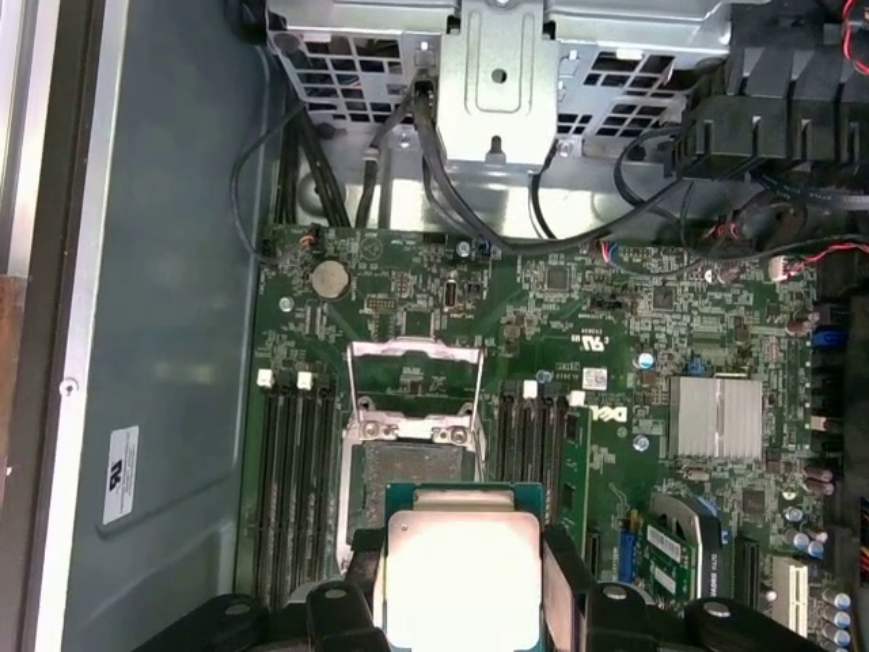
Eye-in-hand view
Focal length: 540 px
Across the image, toward the finned heatsink, which way does the cpu cover at (414, 347) need to go? Left or right?
right
Does the finned heatsink come in wider than 2.8 centimetres?
Yes.
